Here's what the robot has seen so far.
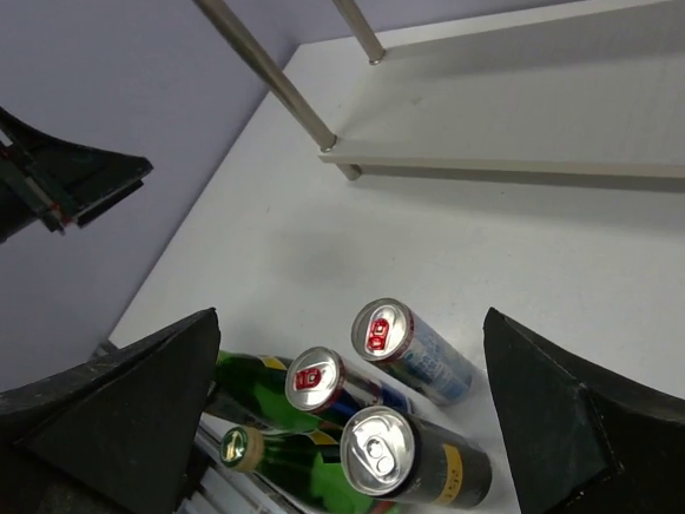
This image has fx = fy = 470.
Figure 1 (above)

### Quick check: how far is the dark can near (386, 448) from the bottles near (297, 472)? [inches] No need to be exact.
It comes to 3 inches.

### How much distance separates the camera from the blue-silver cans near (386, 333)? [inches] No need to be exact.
That's 14 inches.

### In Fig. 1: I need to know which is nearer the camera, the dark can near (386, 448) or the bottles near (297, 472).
That's the dark can.

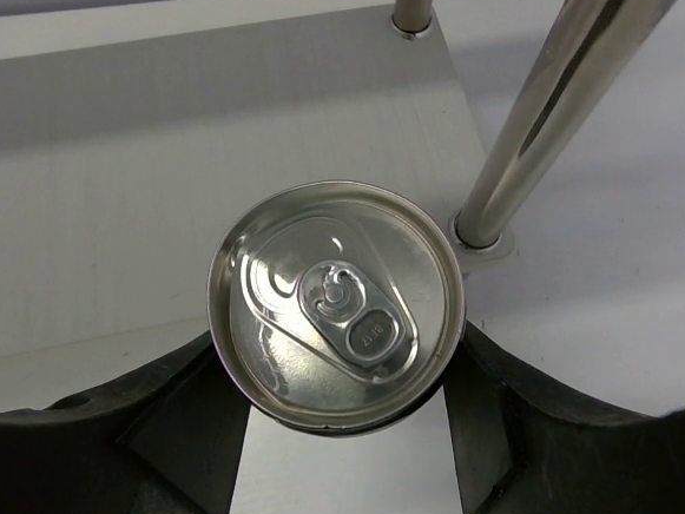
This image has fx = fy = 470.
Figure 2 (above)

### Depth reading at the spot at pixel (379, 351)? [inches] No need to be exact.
Around 4 inches.

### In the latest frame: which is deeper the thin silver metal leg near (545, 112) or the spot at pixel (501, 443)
The thin silver metal leg near (545, 112) is more distant.

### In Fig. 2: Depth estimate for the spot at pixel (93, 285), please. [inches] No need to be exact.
Approximately 10 inches.

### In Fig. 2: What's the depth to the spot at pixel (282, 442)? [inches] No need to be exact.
The spot at pixel (282, 442) sits about 11 inches away.

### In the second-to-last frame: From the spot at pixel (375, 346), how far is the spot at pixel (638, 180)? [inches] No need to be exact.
I'd say 12 inches.

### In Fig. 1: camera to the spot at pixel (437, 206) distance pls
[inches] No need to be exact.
I'd say 22 inches.

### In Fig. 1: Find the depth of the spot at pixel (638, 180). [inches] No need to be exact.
Somewhere near 17 inches.

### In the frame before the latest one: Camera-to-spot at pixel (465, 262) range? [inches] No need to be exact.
Depth: 19 inches.

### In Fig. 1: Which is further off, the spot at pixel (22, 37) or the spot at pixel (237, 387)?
The spot at pixel (22, 37) is further.

